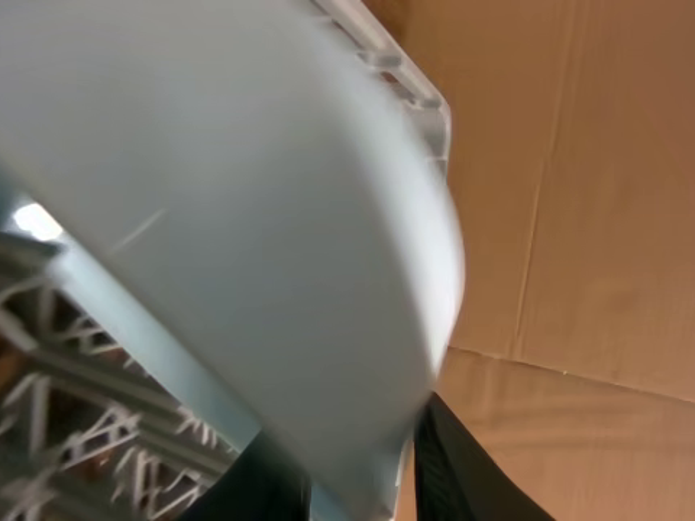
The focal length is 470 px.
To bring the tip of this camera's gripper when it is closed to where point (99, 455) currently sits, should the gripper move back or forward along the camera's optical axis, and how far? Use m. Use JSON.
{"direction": "forward", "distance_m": 0.123}

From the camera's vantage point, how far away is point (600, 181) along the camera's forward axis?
1.478ft

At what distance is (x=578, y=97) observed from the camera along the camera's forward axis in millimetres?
457

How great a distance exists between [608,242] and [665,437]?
19.0 cm

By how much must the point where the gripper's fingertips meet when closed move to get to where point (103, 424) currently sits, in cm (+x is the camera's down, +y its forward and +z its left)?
(4.2, 12.3, 11.4)

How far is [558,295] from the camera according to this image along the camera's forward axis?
47.2 cm

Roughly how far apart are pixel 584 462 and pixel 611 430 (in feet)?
0.141

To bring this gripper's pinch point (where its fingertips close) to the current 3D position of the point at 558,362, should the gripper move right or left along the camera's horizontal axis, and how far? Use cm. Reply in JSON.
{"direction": "right", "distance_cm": 21.3}

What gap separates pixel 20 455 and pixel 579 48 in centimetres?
53.1

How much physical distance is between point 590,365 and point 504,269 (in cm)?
12.4

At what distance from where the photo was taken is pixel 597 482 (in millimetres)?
461

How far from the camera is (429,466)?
67 millimetres

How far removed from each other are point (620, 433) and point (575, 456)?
0.162 ft

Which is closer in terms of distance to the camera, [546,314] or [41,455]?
[41,455]

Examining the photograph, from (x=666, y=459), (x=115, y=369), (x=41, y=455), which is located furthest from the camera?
(x=666, y=459)

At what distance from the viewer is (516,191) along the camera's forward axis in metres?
0.485

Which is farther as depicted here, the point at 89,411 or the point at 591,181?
the point at 591,181

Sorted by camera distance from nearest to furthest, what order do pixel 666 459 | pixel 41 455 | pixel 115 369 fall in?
pixel 41 455
pixel 115 369
pixel 666 459

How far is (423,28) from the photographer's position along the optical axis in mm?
521

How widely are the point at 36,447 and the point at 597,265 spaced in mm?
460

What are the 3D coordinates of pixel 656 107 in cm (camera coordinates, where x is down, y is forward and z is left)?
(-14.1, 42.9, -28.6)

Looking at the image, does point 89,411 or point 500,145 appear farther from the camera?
point 500,145

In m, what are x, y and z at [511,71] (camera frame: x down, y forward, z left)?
(-0.196, 0.483, -0.170)

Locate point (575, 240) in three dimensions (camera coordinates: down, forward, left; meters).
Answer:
(-0.019, 0.462, -0.226)

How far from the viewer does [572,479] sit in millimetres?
471

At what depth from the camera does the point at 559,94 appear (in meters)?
0.464

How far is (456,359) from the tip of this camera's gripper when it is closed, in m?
0.447
